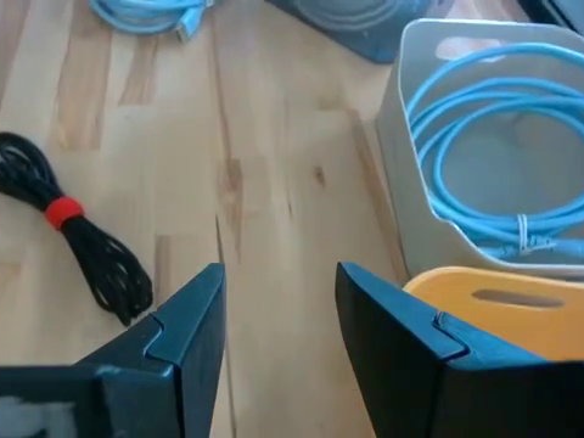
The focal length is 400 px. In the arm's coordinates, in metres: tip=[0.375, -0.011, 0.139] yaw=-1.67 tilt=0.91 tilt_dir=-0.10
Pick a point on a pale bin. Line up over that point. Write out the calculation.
Pale bin: pixel (509, 158)
Spot straight below the gripper: (269, 378)
Offset right in the image ~ 0.203 m
Offset up in the image ~ 0.171 m
Image right, in the arm's axes = (cos(yaw), sin(yaw)) = (cos(-1.67), sin(-1.67)) = (-0.099, -0.995)
Image up, in the arm's axes = (-sin(yaw), cos(yaw)) = (0.995, -0.099)
Move = offset right * image right + offset up * image up = 0.203 * (-0.099, -0.995) + 0.171 * (0.995, -0.099) = (0.150, -0.219) m
Target = tip + move = (0.375, -0.011) + (0.150, -0.219) = (0.525, -0.230) m
Length of the move = sqrt(0.150**2 + (-0.219)**2) = 0.265 m
Lined up to begin with (within 0.02 m)? 0.265 >= 0.02, so no
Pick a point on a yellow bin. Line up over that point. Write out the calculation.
Yellow bin: pixel (523, 303)
Spot straight below the gripper: (269, 378)
Offset right in the image ~ 0.138 m
Offset up in the image ~ 0.030 m
Image right, in the arm's axes = (cos(yaw), sin(yaw)) = (cos(-1.67), sin(-1.67)) = (-0.099, -0.995)
Image up, in the arm's axes = (-sin(yaw), cos(yaw)) = (0.995, -0.099)
Move = offset right * image right + offset up * image up = 0.138 * (-0.099, -0.995) + 0.030 * (0.995, -0.099) = (0.016, -0.140) m
Target = tip + move = (0.375, -0.011) + (0.016, -0.140) = (0.391, -0.151) m
Length of the move = sqrt(0.016**2 + (-0.140)**2) = 0.141 m
Lined up to begin with (within 0.02 m)? 0.141 >= 0.02, so no
